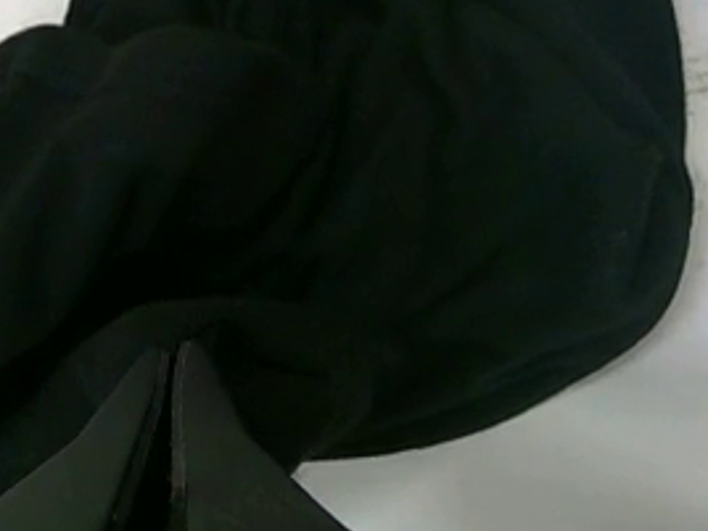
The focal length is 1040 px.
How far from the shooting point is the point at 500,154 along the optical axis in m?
0.21

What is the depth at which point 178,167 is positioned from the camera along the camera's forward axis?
0.21m

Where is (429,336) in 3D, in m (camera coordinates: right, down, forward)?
(0.015, 0.014, 0.215)

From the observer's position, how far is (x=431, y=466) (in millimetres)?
233

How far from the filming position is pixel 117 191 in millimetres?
209

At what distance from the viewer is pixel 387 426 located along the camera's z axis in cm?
22.7

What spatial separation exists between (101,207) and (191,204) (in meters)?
0.02

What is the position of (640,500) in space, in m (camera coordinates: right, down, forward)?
(0.055, 0.045, 0.211)

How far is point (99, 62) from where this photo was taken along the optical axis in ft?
0.76

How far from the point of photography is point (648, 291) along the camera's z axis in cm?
19.9

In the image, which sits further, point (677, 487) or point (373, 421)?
point (373, 421)

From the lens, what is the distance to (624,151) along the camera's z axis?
0.20 m

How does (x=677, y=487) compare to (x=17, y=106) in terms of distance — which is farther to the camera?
(x=17, y=106)

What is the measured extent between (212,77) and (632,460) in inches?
4.44

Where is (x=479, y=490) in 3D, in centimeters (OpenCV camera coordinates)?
(2.6, 4.8, 22.8)

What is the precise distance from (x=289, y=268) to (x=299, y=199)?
0.01 meters

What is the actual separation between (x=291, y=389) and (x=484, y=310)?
0.144 ft

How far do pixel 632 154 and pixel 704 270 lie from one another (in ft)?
0.09

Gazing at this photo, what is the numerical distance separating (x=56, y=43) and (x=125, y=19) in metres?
0.02

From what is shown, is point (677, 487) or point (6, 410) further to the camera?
point (6, 410)

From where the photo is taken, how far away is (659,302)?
200 millimetres
